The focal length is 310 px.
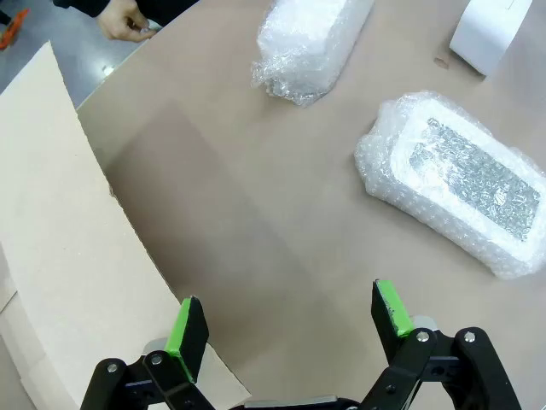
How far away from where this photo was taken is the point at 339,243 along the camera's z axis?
9.42 inches

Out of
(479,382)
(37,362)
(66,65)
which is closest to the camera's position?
(479,382)

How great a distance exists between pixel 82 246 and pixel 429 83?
0.300 metres

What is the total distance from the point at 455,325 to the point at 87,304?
10.69 inches

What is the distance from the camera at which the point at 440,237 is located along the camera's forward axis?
0.225 metres

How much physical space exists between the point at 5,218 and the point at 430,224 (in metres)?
0.331

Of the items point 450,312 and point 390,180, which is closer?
point 390,180

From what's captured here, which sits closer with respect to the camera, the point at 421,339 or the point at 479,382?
the point at 479,382

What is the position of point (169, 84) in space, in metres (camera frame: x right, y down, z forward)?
(-0.104, -0.125, 0.285)

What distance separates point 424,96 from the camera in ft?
0.625

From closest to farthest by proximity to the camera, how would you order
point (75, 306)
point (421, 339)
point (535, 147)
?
point (421, 339) → point (75, 306) → point (535, 147)

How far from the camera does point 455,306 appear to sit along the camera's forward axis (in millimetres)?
215

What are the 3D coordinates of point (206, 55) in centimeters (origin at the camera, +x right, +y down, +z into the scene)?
(-6.6, -15.4, 28.2)

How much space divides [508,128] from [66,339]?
1.289 feet

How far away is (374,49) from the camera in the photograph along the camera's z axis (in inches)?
9.92

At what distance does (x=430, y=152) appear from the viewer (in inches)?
7.30

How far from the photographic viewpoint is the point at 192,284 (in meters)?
0.257

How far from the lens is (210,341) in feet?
0.814

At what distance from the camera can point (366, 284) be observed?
232 millimetres

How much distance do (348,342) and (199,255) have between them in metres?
0.144

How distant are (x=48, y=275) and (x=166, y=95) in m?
0.203

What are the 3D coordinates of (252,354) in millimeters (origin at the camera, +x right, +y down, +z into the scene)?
(-17, 123, 241)

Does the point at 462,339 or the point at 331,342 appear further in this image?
the point at 331,342
